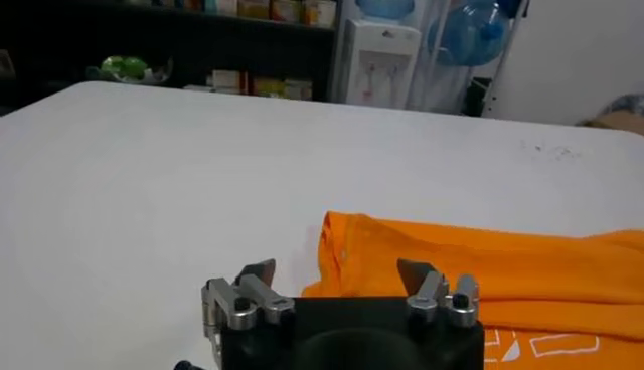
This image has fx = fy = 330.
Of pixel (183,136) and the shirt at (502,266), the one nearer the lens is the shirt at (502,266).
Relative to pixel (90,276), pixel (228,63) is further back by 149.5 centimetres.
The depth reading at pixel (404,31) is 141.8 centimetres.
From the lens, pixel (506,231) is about 36.5 centimetres away.
